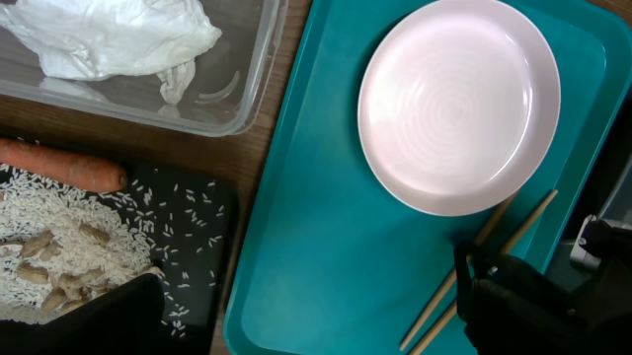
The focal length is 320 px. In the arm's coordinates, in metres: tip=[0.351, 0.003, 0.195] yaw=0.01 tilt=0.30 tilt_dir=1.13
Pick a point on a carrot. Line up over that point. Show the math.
Carrot: at (89, 173)
Where the gripper would land: (286, 175)
Error right in the picture: about -0.151 m
Error up in the picture: about 0.009 m
Picture right, in the arm's axes = (cos(yaw), sin(yaw)) = (cos(0.01), sin(0.01)) = (1.000, 0.010)
Picture up, in the arm's axes = (-sin(yaw), cos(yaw)) = (-0.010, 1.000)
Move = error right * picture right + error up * picture up = -0.151 * (1.000, 0.010) + 0.009 * (-0.010, 1.000) = (-0.151, 0.007) m
Goal = tip + move = (0.351, 0.003) + (-0.151, 0.007) = (0.200, 0.010) m
Distance to move = sqrt((-0.151)^2 + 0.007^2) = 0.151 m
Lined up before the move (within 0.02 m)? 0.151 >= 0.02, so no
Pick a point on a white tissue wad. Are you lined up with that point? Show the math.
White tissue wad: at (97, 39)
Where the gripper would land: (286, 175)
Error right in the picture: about -0.130 m
Error up in the picture: about 0.102 m
Picture right, in the arm's axes = (cos(yaw), sin(yaw)) = (cos(0.01), sin(0.01)) = (1.000, 0.010)
Picture up, in the arm's axes = (-sin(yaw), cos(yaw)) = (-0.010, 1.000)
Move = error right * picture right + error up * picture up = -0.130 * (1.000, 0.010) + 0.102 * (-0.010, 1.000) = (-0.131, 0.101) m
Goal = tip + move = (0.351, 0.003) + (-0.131, 0.101) = (0.220, 0.104) m
Distance to move = sqrt((-0.131)^2 + 0.101^2) = 0.165 m
Lined up (within 0.02 m)? 0.165 >= 0.02, so no
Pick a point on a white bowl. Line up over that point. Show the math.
White bowl: at (459, 103)
Where the gripper would land: (286, 175)
Error right in the picture: about 0.158 m
Error up in the picture: about 0.067 m
Picture right, in the arm's axes = (cos(yaw), sin(yaw)) = (cos(0.01), sin(0.01)) = (1.000, 0.010)
Picture up, in the arm's axes = (-sin(yaw), cos(yaw)) = (-0.010, 1.000)
Move = error right * picture right + error up * picture up = 0.158 * (1.000, 0.010) + 0.067 * (-0.010, 1.000) = (0.157, 0.069) m
Goal = tip + move = (0.351, 0.003) + (0.157, 0.069) = (0.508, 0.072) m
Distance to move = sqrt(0.157^2 + 0.069^2) = 0.171 m
Lined up before the move (within 0.02 m)? 0.171 >= 0.02, so no
